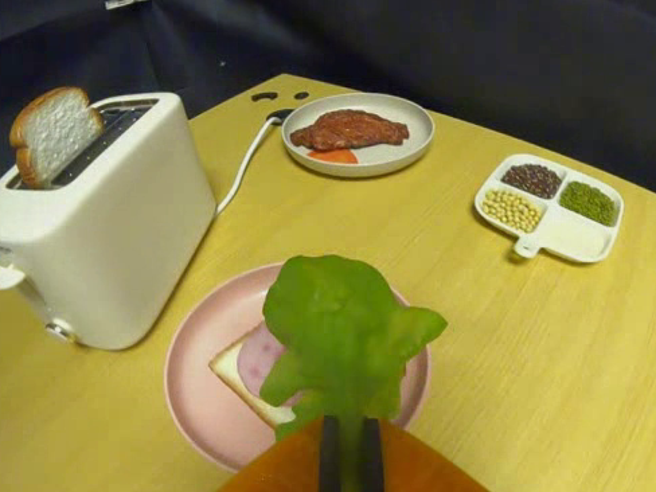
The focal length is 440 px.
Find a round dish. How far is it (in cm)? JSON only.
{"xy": [412, 151], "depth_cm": 50.9}
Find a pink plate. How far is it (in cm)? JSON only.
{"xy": [196, 399], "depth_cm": 29.7}
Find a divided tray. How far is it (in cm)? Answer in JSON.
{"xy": [581, 239], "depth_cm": 41.3}
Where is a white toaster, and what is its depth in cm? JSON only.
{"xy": [97, 245], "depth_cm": 28.3}
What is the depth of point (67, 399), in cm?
31.2
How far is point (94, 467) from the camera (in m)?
0.27
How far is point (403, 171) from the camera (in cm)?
52.6
